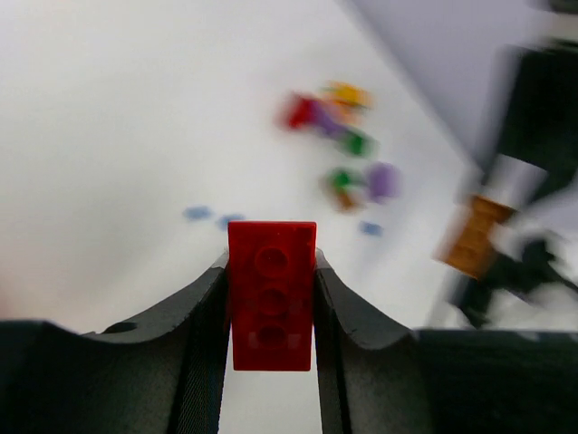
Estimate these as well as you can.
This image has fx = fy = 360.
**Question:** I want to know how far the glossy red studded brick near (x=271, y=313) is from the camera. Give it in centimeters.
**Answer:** Roughly 13.4 centimeters from the viewpoint.

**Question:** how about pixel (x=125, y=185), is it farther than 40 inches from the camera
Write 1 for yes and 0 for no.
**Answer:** 0

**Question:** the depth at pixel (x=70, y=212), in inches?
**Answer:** Pixel (x=70, y=212) sits about 13.9 inches away.

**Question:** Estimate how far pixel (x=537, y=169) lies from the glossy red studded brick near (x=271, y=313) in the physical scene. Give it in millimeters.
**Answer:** Estimated: 251 millimeters.

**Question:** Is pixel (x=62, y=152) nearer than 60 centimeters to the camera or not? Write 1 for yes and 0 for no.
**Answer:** 1

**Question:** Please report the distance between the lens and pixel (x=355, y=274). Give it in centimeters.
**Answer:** I'd say 51.8 centimeters.

